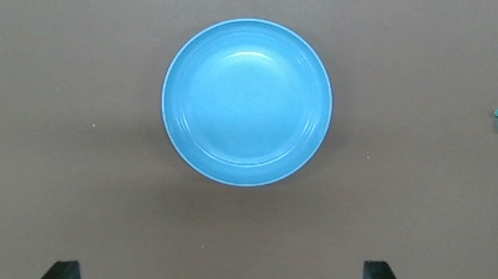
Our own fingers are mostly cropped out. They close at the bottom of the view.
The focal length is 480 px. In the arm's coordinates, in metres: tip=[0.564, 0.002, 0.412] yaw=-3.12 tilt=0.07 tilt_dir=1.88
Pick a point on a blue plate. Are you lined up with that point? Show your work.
Blue plate: at (245, 91)
Where the gripper would land: (238, 89)
Gap right in the picture ≈ 0.009 m
Gap up in the picture ≈ -0.003 m
Picture right, in the arm's axes = (cos(yaw), sin(yaw)) = (cos(-3.12), sin(-3.12)) = (-1.000, -0.022)
Picture up, in the arm's axes = (-sin(yaw), cos(yaw)) = (0.022, -1.000)
Move = gap right × picture right + gap up × picture up = 0.009 × (-1.000, -0.022) + (-0.003) × (0.022, -1.000) = (-0.009, 0.003) m
Goal = tip + move = (0.564, 0.002) + (-0.009, 0.003) = (0.555, 0.005) m
Distance to move = √((-0.009)² + 0.003²) = 0.009 m
Lined up (within 0.02 m)? 0.009 < 0.02, so yes
